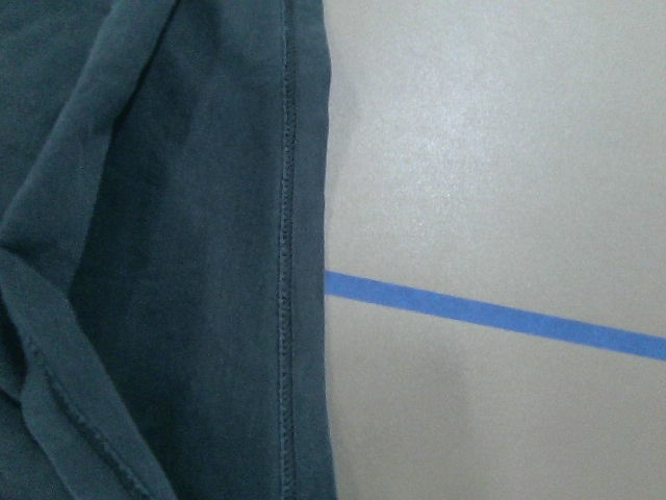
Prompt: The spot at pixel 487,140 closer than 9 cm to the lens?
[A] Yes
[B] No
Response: B

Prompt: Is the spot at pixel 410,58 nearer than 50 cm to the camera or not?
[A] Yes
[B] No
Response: A

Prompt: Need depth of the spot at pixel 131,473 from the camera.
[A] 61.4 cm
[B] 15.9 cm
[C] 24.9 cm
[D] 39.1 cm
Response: B

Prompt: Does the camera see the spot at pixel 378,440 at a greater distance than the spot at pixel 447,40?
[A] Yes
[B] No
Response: B

